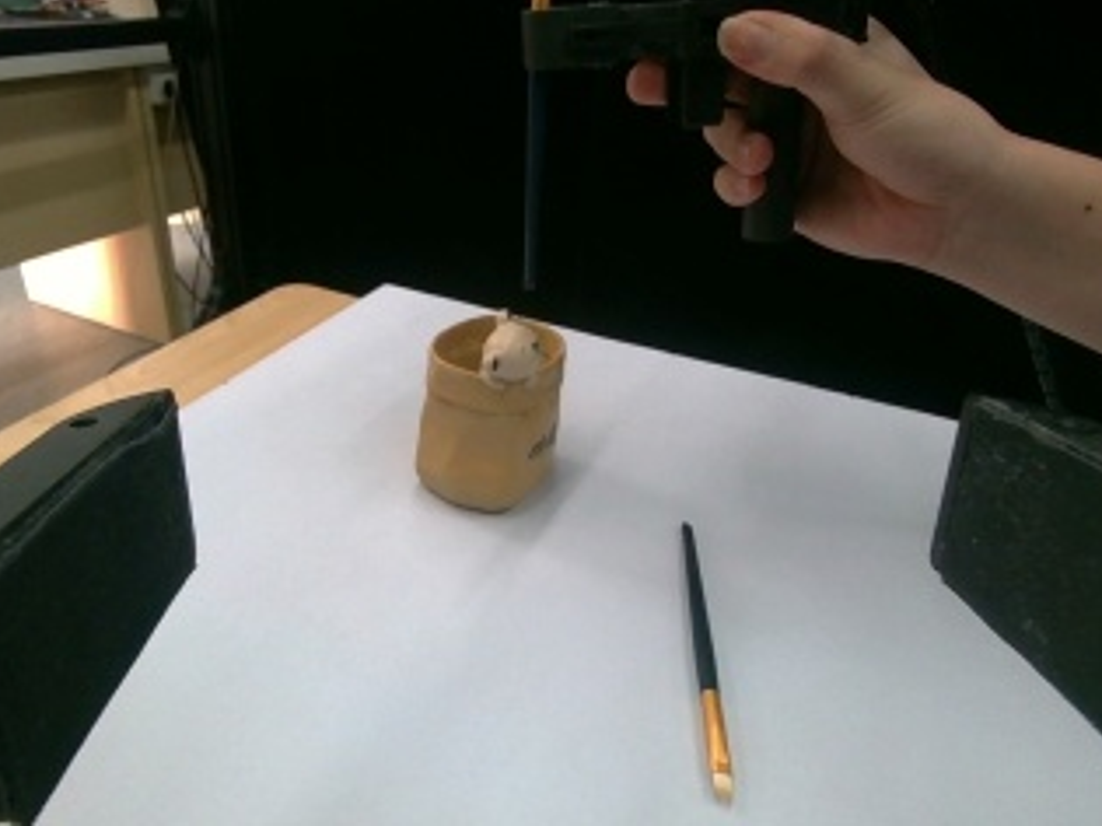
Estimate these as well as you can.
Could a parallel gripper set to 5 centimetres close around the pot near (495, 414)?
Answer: no
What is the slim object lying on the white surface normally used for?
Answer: Painting or applying makeup
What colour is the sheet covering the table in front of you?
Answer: White
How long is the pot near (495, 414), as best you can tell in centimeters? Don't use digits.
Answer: ten centimetres
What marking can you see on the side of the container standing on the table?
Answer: It has some dark lettering on its right-hand side.
